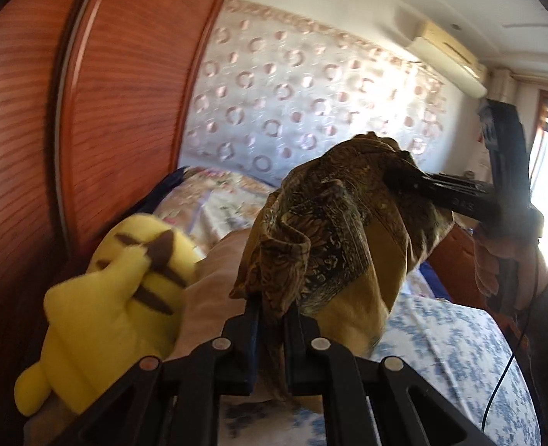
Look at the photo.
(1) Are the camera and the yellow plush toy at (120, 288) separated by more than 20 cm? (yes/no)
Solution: yes
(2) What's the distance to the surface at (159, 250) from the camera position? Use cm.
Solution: The estimated depth of the surface at (159, 250) from the camera is 33 cm.
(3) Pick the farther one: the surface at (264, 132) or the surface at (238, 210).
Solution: Between the surface at (264, 132) and the surface at (238, 210), the object deeper in the scene is the surface at (264, 132).
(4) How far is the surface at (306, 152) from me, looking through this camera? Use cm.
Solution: Measured from the camera, the surface at (306, 152) is 192 cm away.
